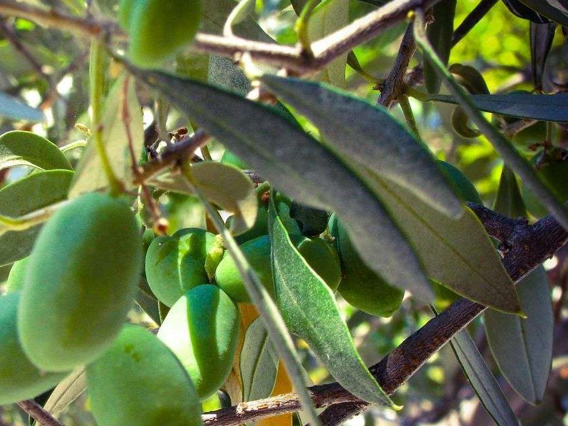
Width of the olive fruit near [80, 282] please. I need it in centimeters. Just the number.
1.4

Compute the depth of the olive fruit near [80, 282] in camera coordinates. I need it in centimeters. Just the number.
12.4

Report the depth value at the narrow green leaf near [300, 173]. I need it in centimeters. Just the number.
12.4

From the image, estimate how long the narrow green leaf near [300, 173] really is. I need it in centimeters. Just the number.
4.7

What's the biggest dimension of the olive fruit near [80, 282] (centimeters)? Just the number.
2.3

